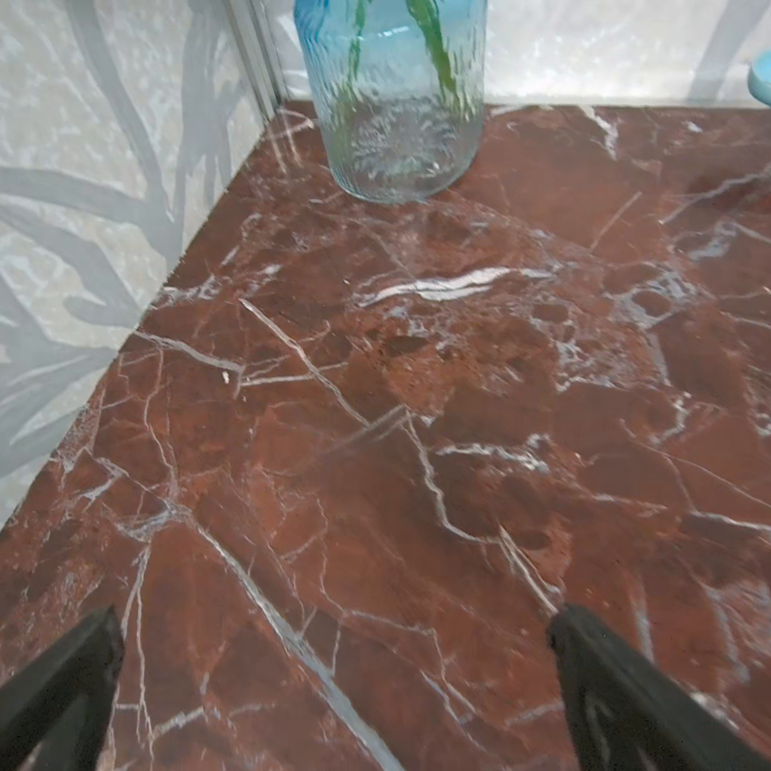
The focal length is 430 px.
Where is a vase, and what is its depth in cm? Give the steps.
Position in the image: (398, 114)
Opposite edges: (313, 102), (484, 102)
Size in pixels = 484 − 313 = 171 px
Real size ≈ 12.2 cm
Distance = focal length × real size / size in pixels = 430 × 12.2 / 171 = 30.7 cm
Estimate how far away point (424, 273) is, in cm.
29.9
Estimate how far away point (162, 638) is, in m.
0.224
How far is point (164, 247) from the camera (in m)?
0.412
